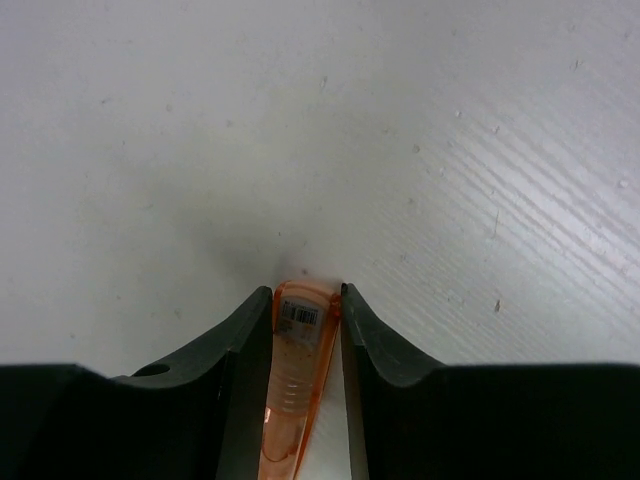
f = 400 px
the white label width estimate (cm): 1.6
the white label distance from viewpoint (cm): 14.1
